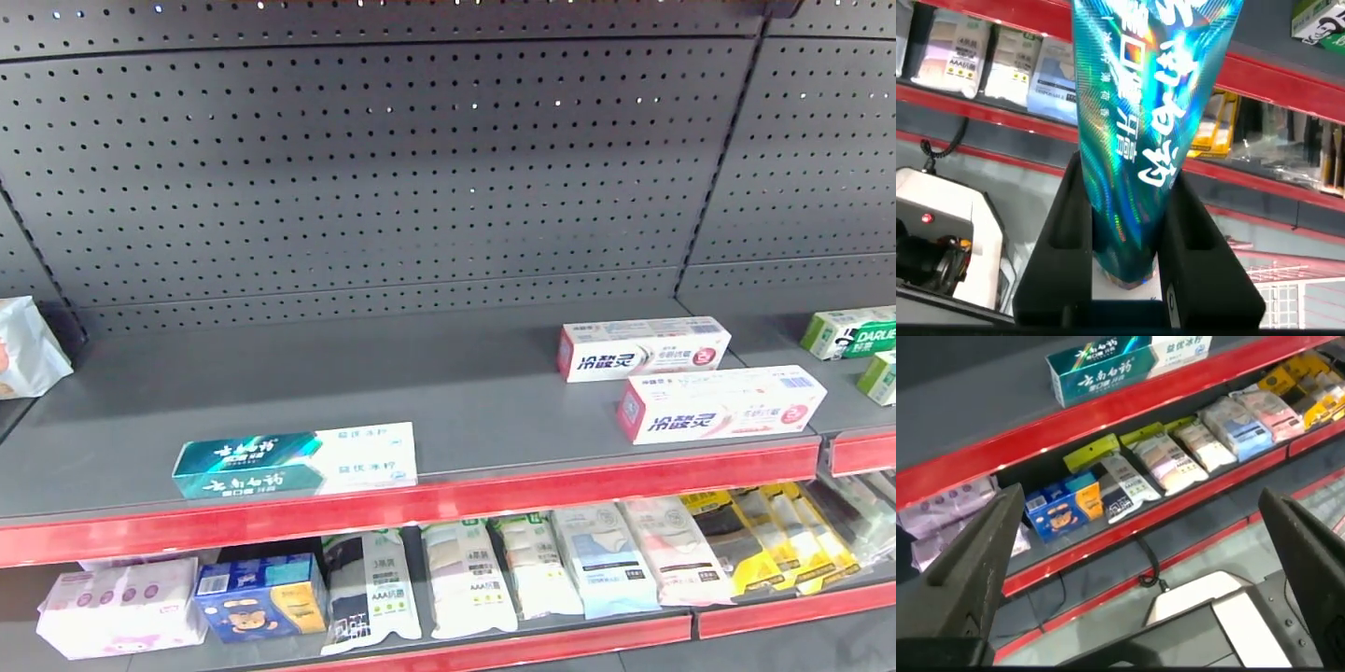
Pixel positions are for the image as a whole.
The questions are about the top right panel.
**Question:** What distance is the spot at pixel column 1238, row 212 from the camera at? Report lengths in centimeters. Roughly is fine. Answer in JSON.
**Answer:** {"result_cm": 123}

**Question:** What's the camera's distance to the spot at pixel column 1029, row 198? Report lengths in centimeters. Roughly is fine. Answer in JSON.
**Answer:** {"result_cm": 115}

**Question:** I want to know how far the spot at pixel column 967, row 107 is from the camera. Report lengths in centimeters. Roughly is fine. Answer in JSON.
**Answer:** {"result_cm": 67}

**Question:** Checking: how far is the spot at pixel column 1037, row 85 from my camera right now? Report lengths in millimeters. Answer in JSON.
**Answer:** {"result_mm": 647}

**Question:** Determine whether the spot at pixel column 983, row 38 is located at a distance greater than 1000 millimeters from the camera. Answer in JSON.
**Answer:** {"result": false}

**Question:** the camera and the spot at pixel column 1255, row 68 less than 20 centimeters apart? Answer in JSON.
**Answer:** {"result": false}

